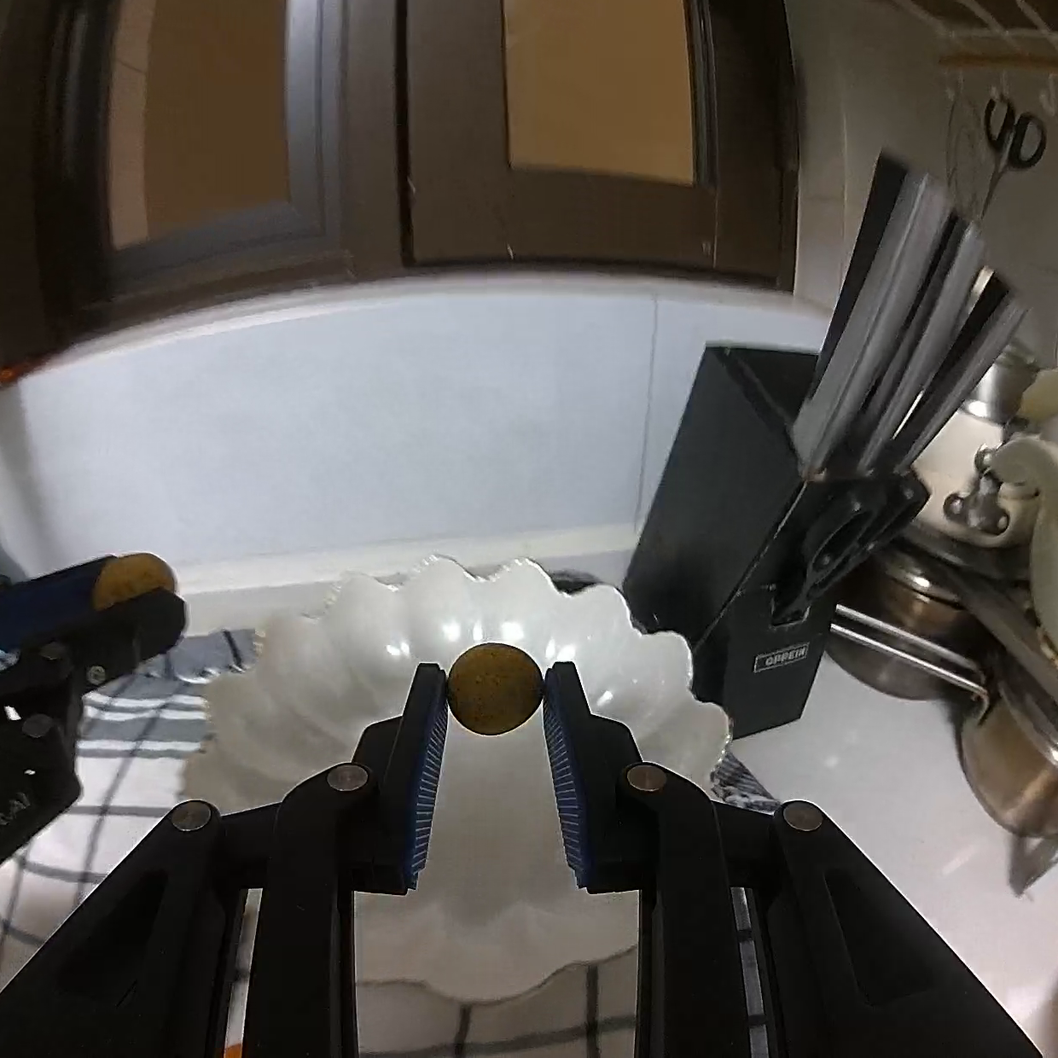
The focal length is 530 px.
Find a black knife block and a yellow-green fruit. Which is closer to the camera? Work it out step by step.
Black knife block: pixel (722, 543), depth ≈ 26.2 cm
Yellow-green fruit: pixel (494, 678), depth ≈ 11.8 cm
Compare the depths: 11.8 < 26.2
Closer: yellow-green fruit
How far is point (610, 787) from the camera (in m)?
0.075
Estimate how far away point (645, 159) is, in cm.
35.5
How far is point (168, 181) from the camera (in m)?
0.346
